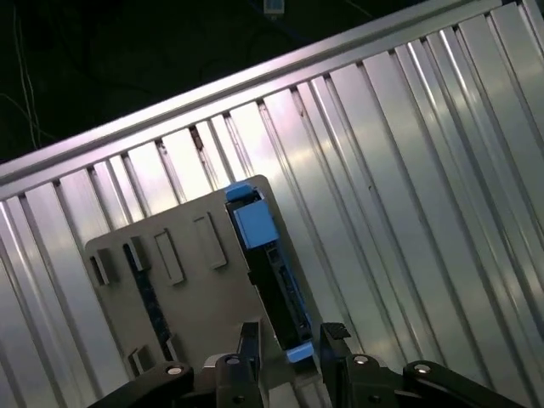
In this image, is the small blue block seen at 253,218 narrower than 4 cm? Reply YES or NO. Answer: YES
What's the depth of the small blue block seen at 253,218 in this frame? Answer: 20.9 cm
